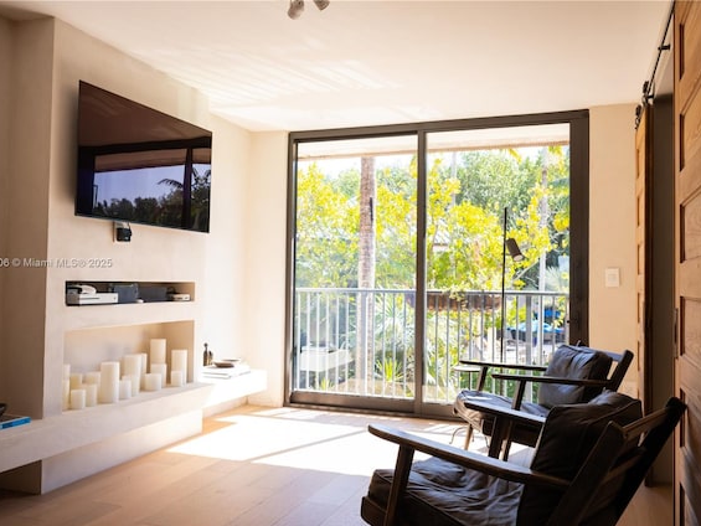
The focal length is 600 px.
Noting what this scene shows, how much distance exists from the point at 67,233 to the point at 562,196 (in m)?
3.48

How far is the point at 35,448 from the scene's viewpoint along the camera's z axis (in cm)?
275

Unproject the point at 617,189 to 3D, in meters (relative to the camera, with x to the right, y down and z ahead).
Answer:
(1.91, -0.53, 4.26)

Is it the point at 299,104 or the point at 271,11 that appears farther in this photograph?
the point at 299,104

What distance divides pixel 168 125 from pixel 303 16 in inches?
49.3

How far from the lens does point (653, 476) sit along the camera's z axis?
3340 millimetres

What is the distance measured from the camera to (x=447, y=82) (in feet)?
12.7

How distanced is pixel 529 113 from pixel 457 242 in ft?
3.79

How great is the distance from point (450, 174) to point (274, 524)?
3.23m

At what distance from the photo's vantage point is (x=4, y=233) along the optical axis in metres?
3.07

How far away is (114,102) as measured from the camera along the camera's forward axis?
329 centimetres

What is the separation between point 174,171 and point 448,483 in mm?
2663

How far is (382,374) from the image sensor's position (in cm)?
533

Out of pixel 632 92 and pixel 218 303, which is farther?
pixel 218 303

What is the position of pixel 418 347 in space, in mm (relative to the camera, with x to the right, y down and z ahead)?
(553, 689, 4824)

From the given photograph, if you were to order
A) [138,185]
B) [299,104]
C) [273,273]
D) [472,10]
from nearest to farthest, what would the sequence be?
[472,10]
[138,185]
[299,104]
[273,273]

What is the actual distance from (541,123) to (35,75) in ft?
11.2

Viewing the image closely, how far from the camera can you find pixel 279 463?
3.57 meters

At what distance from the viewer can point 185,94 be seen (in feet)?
13.2

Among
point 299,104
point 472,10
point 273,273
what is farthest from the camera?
point 273,273

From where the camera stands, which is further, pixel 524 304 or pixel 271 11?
pixel 524 304

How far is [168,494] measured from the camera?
303cm

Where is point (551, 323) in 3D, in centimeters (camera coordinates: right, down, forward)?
(164, 49, 487)
